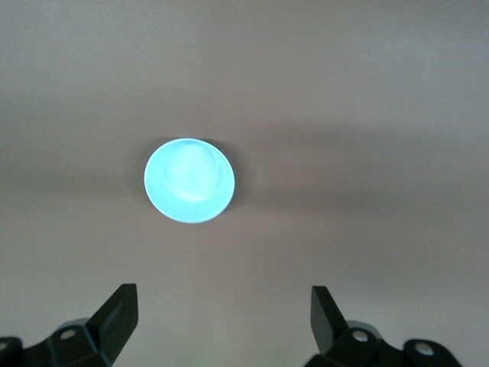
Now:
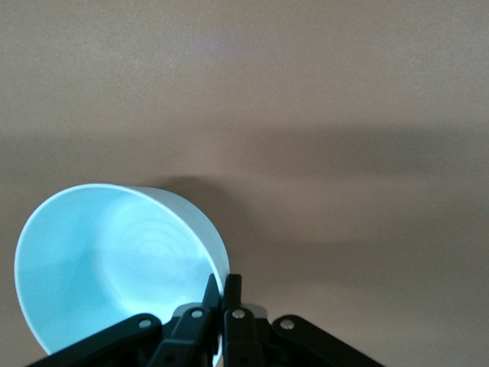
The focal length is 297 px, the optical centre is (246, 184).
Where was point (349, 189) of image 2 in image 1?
[257, 158]
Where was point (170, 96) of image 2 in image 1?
[180, 110]
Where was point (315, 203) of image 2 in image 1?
[242, 164]
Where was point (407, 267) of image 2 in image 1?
[282, 196]
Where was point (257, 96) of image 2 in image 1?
[219, 114]
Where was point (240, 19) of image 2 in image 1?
[214, 81]
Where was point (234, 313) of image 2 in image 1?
on the gripper
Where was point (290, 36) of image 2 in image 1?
[235, 91]
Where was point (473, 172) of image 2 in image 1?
[309, 155]
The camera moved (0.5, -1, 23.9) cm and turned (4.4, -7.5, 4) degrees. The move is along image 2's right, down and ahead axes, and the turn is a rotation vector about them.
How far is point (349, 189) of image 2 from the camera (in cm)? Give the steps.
In image 1: (257, 158)
Lens distortion: small
Corrected for the turn = (257, 158) rotated by (-4.4, 7.5, -4) degrees = (295, 179)
Shift in x = 295 - 349 = -54 px
Pixels from centre = 295 - 246 = 49 px
Depth = (focal length * move right - pixels from centre * move ahead) / shift = (297 * 0.5 - 49 * 23.9) / (-54) = (148.5 - 1171.1) / (-54) = -1022.6 / (-54) = 18.9 cm
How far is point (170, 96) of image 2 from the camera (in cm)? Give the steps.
In image 1: (180, 110)
Lens distortion: small
Corrected for the turn = (180, 110) rotated by (-4.4, 7.5, -4) degrees = (217, 138)
Shift in x = 217 - 170 = 47 px
Pixels from centre = 217 - 246 = -29 px
Depth = (focal length * move right - pixels from centre * move ahead) / shift = (297 * 0.5 - (-29) * 23.9) / 47 = (148.5 - (-693.1)) / 47 = 841.6 / 47 = 17.9 cm
